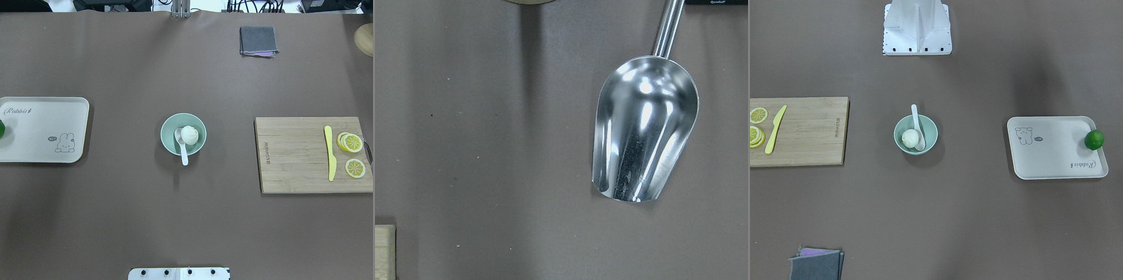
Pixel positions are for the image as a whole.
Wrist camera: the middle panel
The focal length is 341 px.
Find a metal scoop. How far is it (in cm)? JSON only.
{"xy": [646, 130], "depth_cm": 34.5}
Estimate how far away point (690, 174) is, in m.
0.37
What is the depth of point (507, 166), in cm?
37.0
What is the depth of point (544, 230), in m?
0.37
